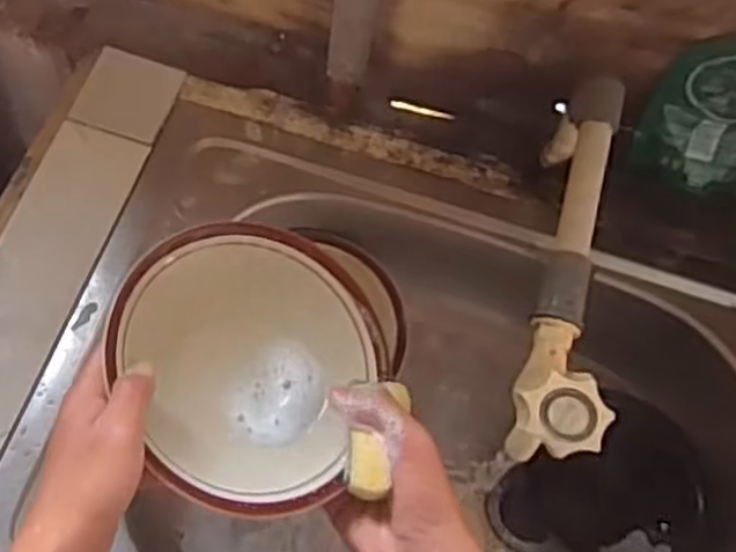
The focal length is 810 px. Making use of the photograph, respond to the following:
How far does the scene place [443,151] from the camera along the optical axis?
2.617 ft

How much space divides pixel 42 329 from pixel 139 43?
33.5 centimetres

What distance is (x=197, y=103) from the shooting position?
76.9 centimetres

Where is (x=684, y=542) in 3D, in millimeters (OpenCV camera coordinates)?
(235, 204, 759)

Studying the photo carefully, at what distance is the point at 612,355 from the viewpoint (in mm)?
796

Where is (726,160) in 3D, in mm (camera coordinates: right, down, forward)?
(281, -103, 754)

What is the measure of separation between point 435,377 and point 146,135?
35.3 cm

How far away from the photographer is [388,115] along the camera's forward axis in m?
0.801

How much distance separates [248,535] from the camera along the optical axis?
0.719m

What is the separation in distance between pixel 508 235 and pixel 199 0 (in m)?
0.360

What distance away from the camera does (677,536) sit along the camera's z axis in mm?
763

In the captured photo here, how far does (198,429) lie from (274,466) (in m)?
0.055

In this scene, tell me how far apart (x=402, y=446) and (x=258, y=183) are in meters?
0.334

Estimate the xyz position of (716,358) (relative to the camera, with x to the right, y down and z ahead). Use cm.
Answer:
(26.4, 5.8, 75.3)

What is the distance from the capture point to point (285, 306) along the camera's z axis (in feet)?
1.808

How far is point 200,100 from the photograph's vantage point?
771 millimetres

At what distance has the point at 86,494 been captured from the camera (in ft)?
1.373
